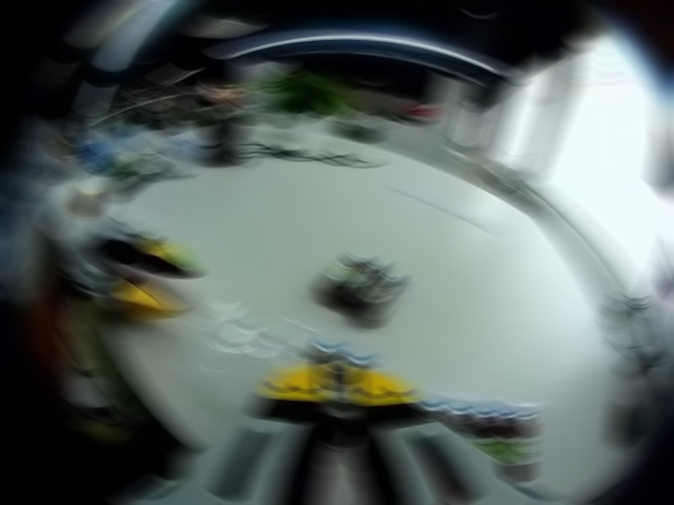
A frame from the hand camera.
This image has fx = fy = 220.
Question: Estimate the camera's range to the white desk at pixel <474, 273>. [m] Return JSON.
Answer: {"value_m": 0.298}

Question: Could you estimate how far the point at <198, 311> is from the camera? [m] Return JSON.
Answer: {"value_m": 0.166}

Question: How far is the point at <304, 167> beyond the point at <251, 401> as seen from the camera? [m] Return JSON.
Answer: {"value_m": 0.401}

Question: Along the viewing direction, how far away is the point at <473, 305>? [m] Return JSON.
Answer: {"value_m": 0.241}

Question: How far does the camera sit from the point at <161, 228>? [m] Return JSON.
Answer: {"value_m": 0.240}

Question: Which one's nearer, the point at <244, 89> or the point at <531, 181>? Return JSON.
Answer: {"value": "point at <531, 181>"}

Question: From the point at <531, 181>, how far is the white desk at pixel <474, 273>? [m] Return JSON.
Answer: {"value_m": 2.324}

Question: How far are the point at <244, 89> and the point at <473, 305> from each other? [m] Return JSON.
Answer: {"value_m": 5.547}

